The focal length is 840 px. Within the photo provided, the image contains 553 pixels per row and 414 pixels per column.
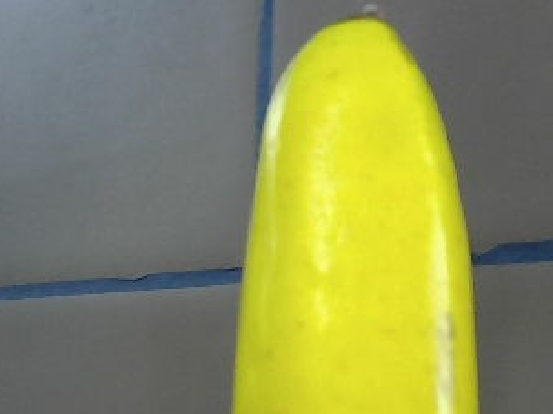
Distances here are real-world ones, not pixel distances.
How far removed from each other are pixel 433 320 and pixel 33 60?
0.570 m

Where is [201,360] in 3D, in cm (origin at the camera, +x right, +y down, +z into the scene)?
(-4.3, 8.8, 47.8)

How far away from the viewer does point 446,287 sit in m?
0.132

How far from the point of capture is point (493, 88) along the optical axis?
41.3cm

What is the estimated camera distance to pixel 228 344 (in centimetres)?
46.9

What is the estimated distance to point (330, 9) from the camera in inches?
19.15

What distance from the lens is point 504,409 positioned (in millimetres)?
370

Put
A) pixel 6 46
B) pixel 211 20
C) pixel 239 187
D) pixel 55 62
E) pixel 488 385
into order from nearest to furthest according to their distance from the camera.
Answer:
pixel 488 385 → pixel 239 187 → pixel 211 20 → pixel 55 62 → pixel 6 46

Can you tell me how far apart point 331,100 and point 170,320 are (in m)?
0.368

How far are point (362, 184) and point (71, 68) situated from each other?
510 millimetres

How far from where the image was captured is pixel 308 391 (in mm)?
124

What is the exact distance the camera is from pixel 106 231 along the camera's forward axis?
1.808ft

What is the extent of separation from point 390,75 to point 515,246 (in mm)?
254

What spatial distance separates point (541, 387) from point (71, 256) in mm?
326

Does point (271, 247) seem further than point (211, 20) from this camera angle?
No

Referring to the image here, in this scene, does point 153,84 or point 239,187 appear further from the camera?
point 153,84

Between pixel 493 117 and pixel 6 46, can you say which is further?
pixel 6 46

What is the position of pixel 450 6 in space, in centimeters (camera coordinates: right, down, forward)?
(9.0, -10.3, 44.0)

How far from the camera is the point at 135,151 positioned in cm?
55.3

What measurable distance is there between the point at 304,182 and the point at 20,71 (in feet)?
1.822

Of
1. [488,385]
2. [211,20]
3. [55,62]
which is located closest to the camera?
[488,385]

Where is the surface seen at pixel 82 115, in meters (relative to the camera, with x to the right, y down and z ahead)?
(-0.135, -0.064, 0.593)

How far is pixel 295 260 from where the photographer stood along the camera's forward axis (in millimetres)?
134
